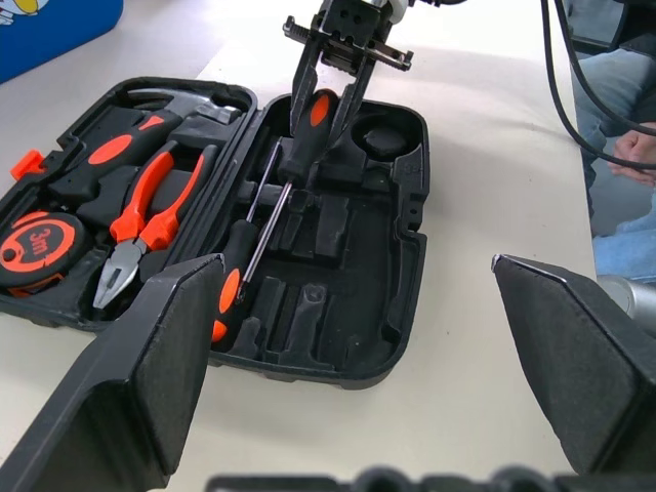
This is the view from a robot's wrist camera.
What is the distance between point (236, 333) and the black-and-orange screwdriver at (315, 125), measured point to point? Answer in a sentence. Measured in 3D, the distance from point (236, 333) to the black-and-orange screwdriver at (315, 125) is 15.9 centimetres.
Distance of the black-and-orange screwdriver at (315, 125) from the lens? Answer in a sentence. The black-and-orange screwdriver at (315, 125) sits 29.6 centimetres from the camera.
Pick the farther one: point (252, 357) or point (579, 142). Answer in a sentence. Depth comparison of point (252, 357) and point (579, 142): the farther is point (579, 142).
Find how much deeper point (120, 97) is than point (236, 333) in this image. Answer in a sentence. The depth of point (120, 97) exceeds that of point (236, 333) by 13.1 centimetres.
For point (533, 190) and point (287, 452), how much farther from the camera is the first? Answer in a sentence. The additional distance from the camera to point (533, 190), beyond point (287, 452), is 11.1 centimetres.
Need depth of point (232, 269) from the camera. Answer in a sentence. The image puts point (232, 269) at a depth of 25.0 centimetres.
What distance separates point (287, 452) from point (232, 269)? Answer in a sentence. Point (287, 452) and point (232, 269) are 10.9 centimetres apart.
